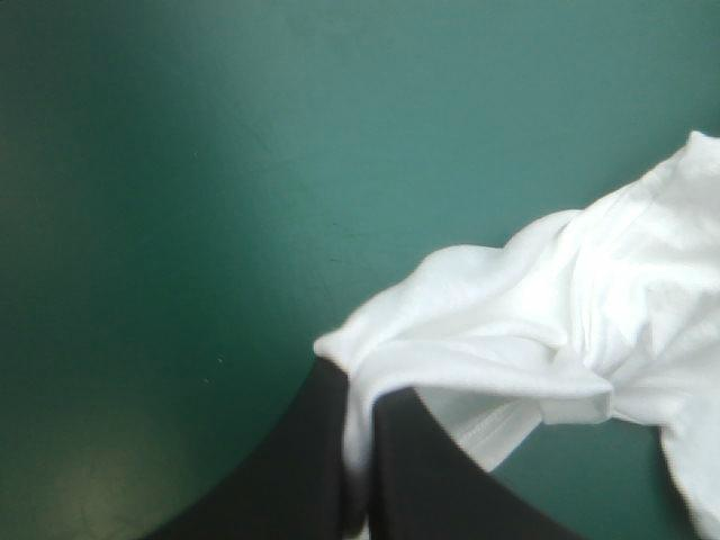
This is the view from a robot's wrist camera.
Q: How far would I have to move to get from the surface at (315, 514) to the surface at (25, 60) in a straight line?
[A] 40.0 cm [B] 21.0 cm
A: A
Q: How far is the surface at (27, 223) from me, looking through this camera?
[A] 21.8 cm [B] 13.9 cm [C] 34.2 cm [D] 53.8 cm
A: C
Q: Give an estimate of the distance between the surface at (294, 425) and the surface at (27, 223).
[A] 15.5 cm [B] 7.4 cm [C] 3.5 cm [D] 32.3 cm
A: D
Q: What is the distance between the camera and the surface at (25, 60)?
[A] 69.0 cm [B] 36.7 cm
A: B
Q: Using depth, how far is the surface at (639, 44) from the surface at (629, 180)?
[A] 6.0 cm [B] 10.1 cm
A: B
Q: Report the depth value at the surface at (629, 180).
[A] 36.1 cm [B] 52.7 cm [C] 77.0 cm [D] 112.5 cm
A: A
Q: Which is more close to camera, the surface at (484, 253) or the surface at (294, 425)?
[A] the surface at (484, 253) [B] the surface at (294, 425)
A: B
